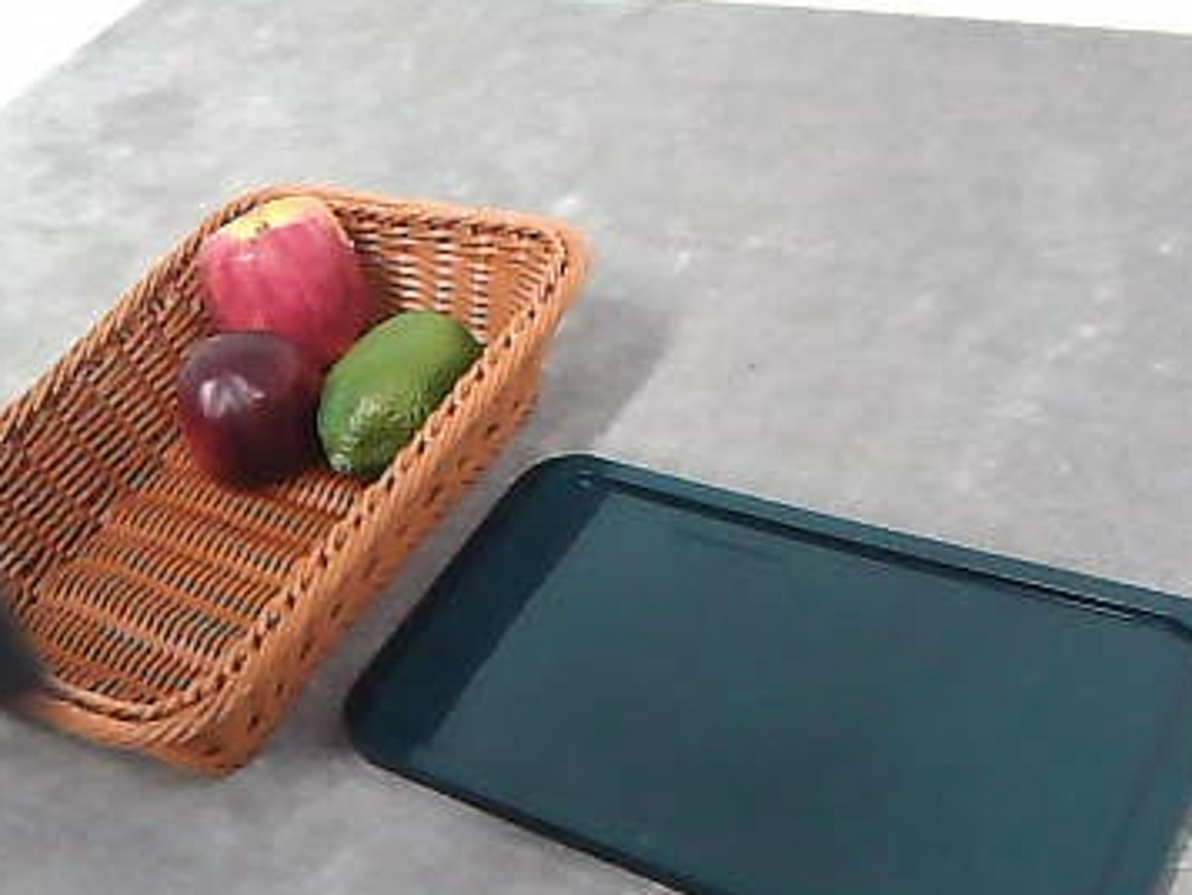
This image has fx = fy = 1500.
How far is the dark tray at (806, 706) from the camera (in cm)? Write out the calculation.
True size ≈ 27.1 cm
Opposite edges: (453, 558), (1182, 840)
Size in pixels = sqrt((1182 - 453)^2 + (840 - 558)^2) = 782 px
Distance from the camera = focal length * true size / size in pixels = 1500 * 27.1 / 782 = 52.0 cm
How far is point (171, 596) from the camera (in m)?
0.602
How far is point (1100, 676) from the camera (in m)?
0.483
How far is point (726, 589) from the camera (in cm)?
54.5
